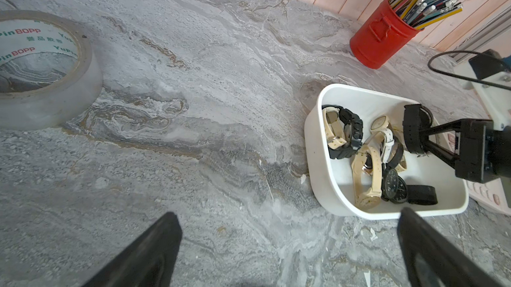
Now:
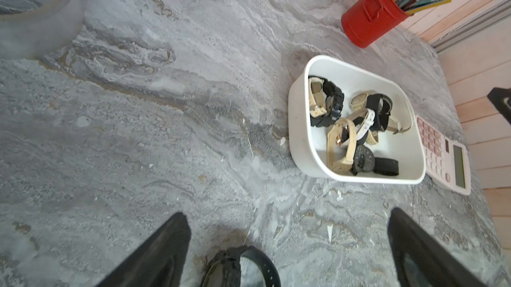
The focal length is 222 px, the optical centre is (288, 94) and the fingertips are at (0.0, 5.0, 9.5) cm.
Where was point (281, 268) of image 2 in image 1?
out of view
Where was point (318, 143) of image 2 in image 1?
[341, 177]
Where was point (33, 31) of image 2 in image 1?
[57, 100]
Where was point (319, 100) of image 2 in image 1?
[337, 130]
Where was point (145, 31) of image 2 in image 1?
[159, 85]
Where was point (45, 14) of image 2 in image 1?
[67, 84]
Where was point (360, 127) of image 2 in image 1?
[383, 152]
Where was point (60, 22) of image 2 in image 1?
[81, 88]
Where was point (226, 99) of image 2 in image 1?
[240, 141]
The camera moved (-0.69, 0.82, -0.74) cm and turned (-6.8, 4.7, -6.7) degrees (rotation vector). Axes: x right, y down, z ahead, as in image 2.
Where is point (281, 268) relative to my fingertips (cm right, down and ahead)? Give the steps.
In image 1: out of view, so can't triangulate
Estimated depth ≈ 25.0 cm
Right of the camera ≈ -0.8 cm
Down from the camera ≈ 18.5 cm
From the fingertips = (right, down, depth) − fingertips = (-0.8, 18.5, 25.0) − (0.0, 5.0, 9.5) = (-0.8, 13.5, 15.5) cm
Would closing now pinch that exact spot? no
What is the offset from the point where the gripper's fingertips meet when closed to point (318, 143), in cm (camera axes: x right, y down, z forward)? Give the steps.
In image 1: (341, 177)
Lens distortion: small
With the camera's turn undone = (341, 177) rotated by (6.8, -4.7, 6.7) degrees = (313, 151)
Disparity in y = 151 − 143 = 8 px, too small to triangulate
Estimated depth ≈ 33.6 cm
Right of the camera ≈ 4.5 cm
Down from the camera ≈ 7.1 cm
From the fingertips = (right, down, depth) − fingertips = (4.5, 7.1, 33.6) − (0.0, 5.0, 9.5) = (4.5, 2.1, 24.1) cm
Would closing now pinch that exact spot? no
